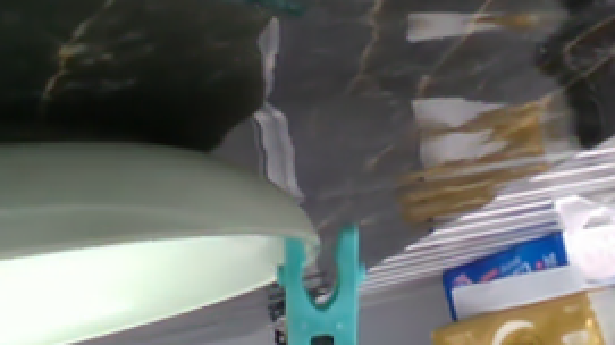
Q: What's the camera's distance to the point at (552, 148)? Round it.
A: 39 centimeters.
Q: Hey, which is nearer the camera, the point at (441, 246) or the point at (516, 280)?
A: The point at (441, 246).
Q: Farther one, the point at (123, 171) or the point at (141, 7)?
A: The point at (123, 171).
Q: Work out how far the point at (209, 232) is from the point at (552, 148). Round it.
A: 22 centimeters.
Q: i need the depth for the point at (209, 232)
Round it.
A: 21 centimeters.
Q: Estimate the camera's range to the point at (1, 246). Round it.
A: 18 centimeters.
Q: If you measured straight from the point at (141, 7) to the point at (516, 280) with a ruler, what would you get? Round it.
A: 65 centimeters.
